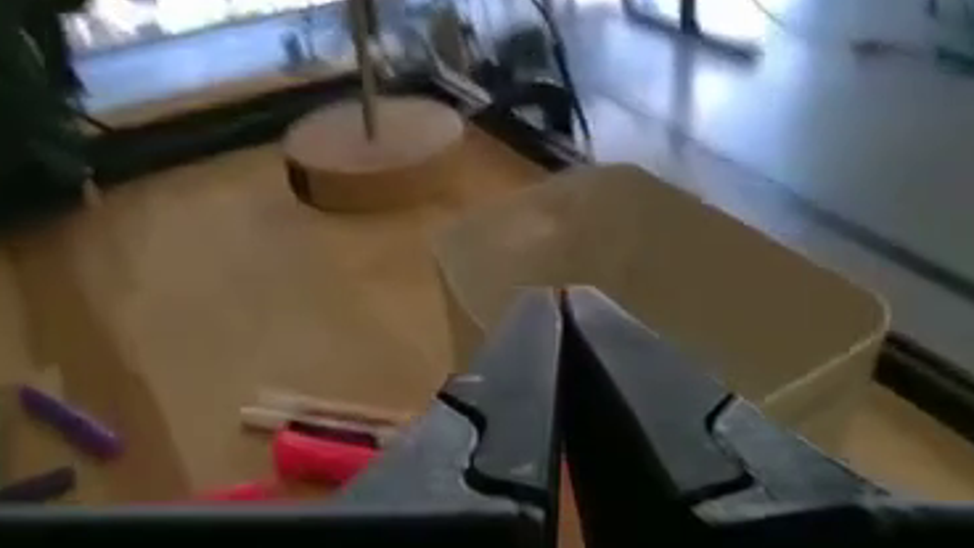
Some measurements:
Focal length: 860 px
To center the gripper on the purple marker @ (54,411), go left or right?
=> Easy: left.
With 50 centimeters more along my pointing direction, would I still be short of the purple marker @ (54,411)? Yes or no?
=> No.
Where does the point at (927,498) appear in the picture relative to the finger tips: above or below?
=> The point at (927,498) appears below the finger tips in the picture.
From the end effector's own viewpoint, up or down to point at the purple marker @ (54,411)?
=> In the picture, down.
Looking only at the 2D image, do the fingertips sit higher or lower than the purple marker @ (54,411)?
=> The fingertips are higher in the 2D image.
